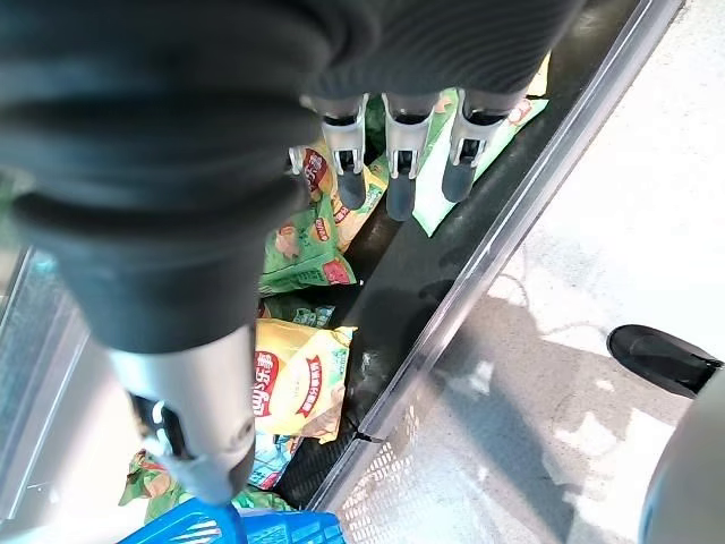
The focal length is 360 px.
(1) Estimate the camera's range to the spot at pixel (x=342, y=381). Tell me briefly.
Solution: That's 51.8 centimeters.
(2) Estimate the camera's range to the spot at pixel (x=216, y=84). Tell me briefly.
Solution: That's 4.5 centimeters.
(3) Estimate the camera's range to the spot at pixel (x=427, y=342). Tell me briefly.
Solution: That's 48.8 centimeters.
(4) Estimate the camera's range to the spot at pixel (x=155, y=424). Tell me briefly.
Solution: That's 6.8 centimeters.
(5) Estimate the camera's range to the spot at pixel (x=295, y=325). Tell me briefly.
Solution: That's 51.2 centimeters.
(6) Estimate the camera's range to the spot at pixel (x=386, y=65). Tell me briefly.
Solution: That's 7.3 centimeters.
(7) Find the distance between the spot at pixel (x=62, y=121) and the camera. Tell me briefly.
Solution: The camera is 4.2 centimeters from the spot at pixel (x=62, y=121).
